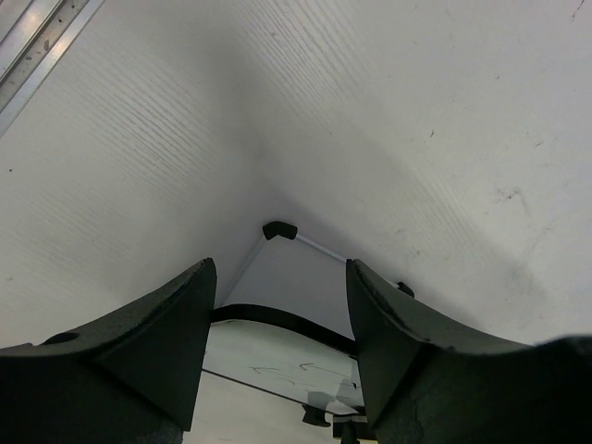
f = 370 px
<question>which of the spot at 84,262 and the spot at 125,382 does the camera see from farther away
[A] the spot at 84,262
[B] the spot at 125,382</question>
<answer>A</answer>
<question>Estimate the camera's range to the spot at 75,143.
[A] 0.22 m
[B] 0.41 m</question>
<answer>A</answer>
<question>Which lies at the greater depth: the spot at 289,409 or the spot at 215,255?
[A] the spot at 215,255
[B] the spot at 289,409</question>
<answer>B</answer>
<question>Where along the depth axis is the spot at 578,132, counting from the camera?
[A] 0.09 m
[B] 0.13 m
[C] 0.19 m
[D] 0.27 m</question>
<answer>D</answer>
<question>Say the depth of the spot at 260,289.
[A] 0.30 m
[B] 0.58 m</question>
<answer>A</answer>
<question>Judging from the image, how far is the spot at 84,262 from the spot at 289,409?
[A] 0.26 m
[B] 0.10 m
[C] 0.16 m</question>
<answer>A</answer>
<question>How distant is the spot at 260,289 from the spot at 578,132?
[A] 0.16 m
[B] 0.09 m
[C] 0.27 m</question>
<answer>C</answer>
